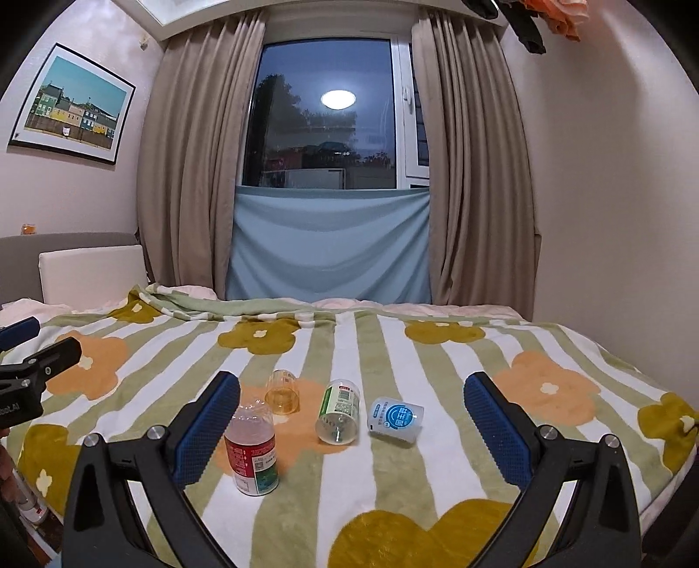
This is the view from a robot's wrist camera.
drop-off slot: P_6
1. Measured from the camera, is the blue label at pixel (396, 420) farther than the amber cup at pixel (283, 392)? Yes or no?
No.
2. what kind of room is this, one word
bedroom
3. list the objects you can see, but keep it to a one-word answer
containers
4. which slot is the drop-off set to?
slot P_6
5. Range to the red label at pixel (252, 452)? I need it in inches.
9.8
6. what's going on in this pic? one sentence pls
A gripper with blue pads is open in front of a few small containers lying and standing on a striped floral cover, with a curtained window behind.
